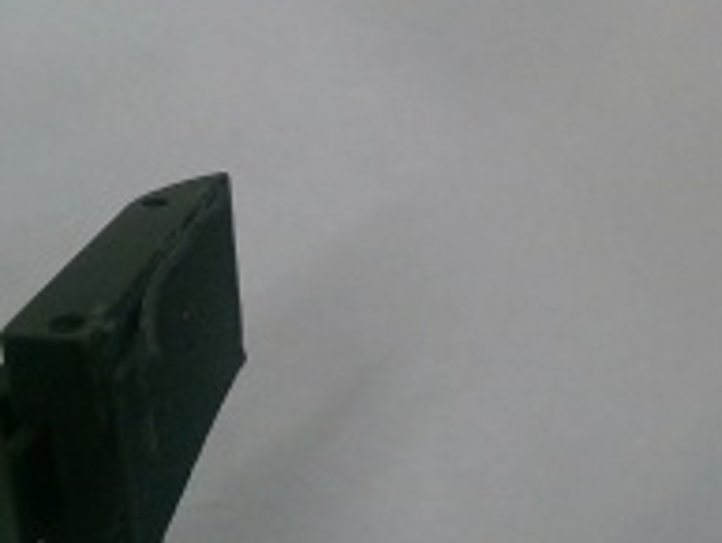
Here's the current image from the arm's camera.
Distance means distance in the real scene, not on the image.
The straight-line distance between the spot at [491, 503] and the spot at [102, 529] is 10 cm.
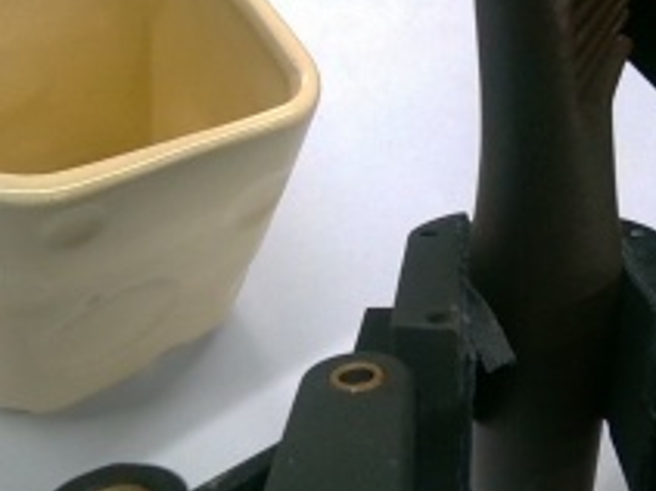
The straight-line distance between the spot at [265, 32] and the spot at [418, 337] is 11 cm.
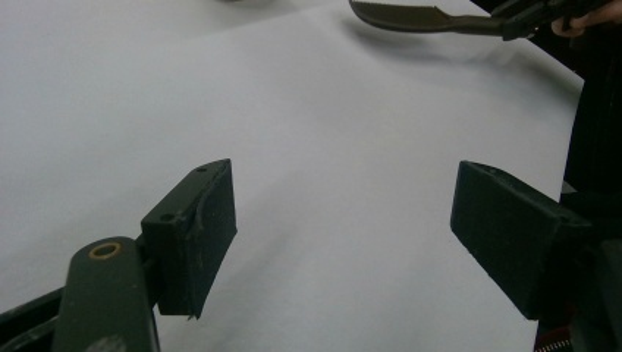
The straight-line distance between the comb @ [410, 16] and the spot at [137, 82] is 26 cm.
